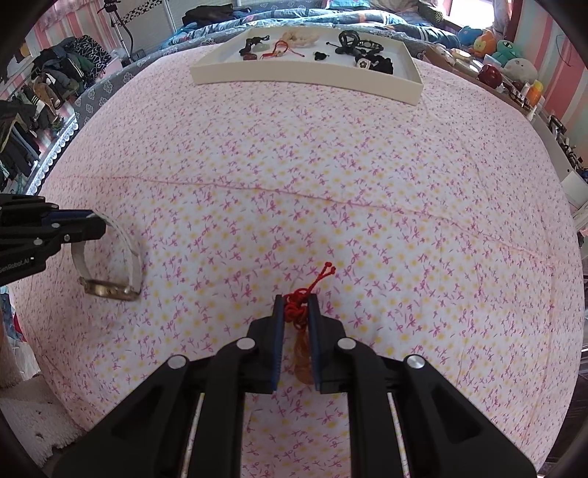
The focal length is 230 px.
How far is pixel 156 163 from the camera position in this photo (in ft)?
0.655

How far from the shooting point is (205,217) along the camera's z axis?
16.8cm

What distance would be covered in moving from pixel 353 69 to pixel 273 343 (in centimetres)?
28.5

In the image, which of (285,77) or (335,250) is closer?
(335,250)

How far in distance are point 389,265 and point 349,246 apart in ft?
0.102

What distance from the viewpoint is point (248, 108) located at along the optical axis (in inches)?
8.81

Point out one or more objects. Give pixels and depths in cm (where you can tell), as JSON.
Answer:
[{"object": "white tray", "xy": [304, 79], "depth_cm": 23.7}, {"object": "red knotted cord pendant", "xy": [300, 313]}]

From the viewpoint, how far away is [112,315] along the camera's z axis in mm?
137

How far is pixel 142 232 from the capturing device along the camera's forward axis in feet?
0.546

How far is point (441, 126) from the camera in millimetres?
206

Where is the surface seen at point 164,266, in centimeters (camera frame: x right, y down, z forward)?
(-10.0, 1.9, 15.3)

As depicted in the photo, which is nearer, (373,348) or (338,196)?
(373,348)

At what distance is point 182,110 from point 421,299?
33.5 centimetres

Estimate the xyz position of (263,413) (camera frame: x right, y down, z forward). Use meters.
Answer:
(-0.019, 0.104, 0.107)

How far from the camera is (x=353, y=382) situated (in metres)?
0.062

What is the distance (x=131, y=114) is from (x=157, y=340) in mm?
358

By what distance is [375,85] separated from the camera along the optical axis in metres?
0.216
